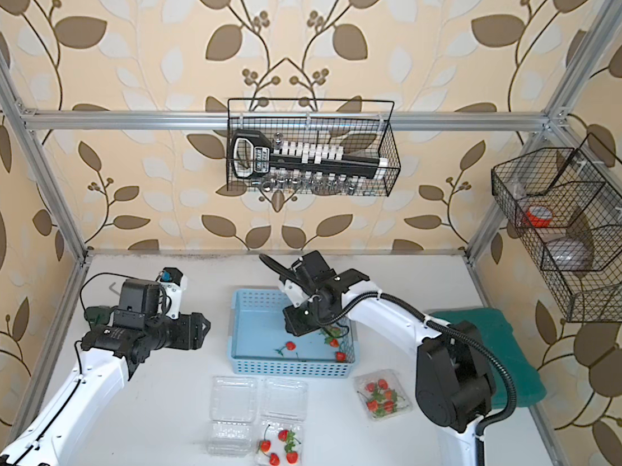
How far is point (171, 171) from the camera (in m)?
1.062
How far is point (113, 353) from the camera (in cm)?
56.2
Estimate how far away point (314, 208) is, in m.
1.152
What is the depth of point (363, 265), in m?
1.247
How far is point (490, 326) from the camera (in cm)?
100.5
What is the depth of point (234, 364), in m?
0.941
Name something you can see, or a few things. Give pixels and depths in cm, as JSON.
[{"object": "packed red strawberries cluster", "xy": [383, 402], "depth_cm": 92.5}, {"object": "red tape roll", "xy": [541, 222], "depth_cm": 84.2}, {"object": "clear lidded jar in basket", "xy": [557, 252], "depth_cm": 73.5}, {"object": "black socket set holder", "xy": [290, 166], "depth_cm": 86.7}]
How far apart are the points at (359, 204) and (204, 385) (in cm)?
64.6
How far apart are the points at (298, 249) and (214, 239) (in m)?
0.260
